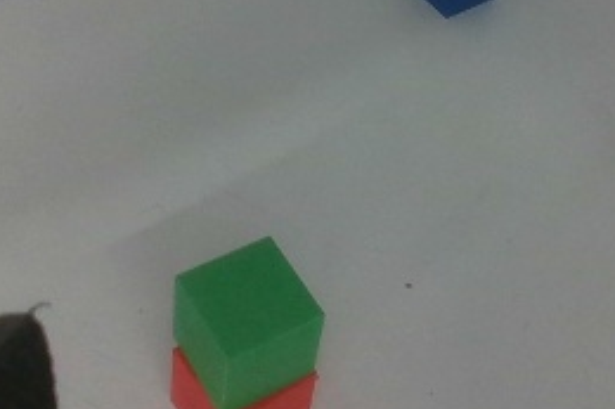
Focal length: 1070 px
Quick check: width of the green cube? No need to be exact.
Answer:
6 cm.
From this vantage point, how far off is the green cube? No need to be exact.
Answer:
46 cm.
